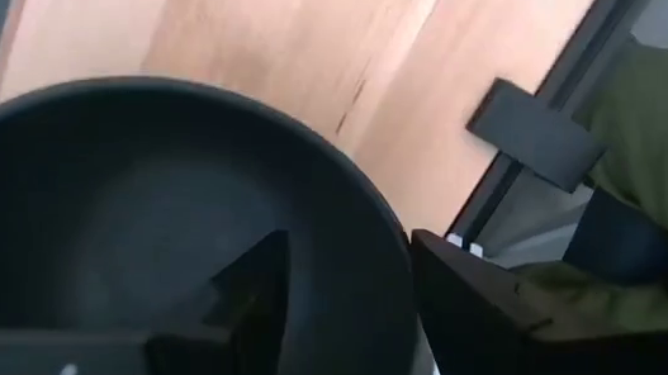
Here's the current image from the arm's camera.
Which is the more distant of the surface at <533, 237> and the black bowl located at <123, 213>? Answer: the surface at <533, 237>
